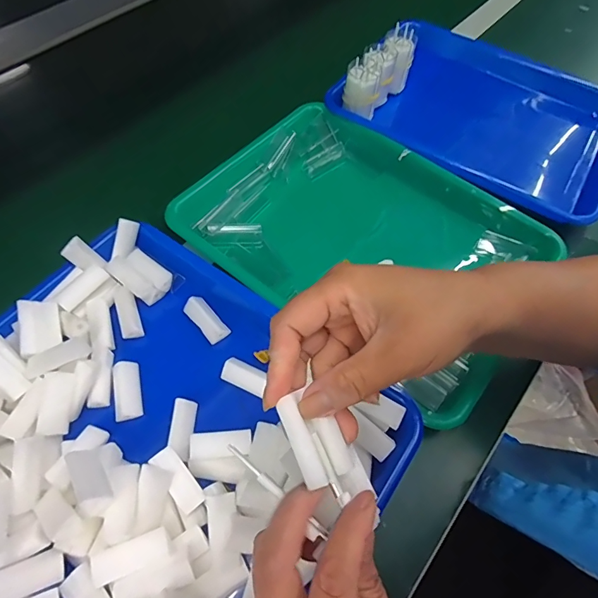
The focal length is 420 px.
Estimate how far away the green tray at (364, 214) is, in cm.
42.9
